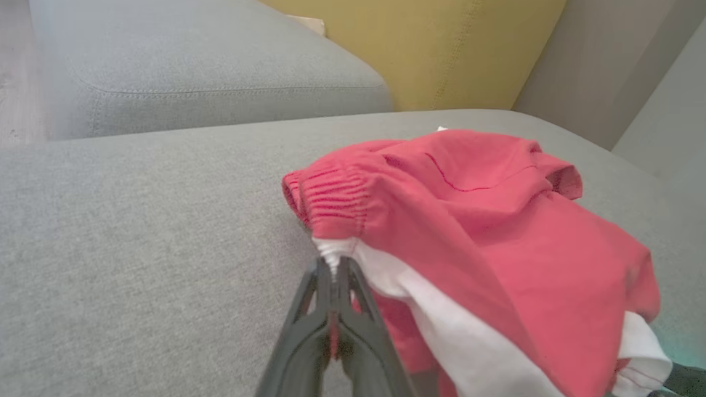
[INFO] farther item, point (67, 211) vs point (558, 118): Point (558, 118).
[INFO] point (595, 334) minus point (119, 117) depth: -11.5 in.
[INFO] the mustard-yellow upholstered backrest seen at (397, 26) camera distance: 30.2 in.
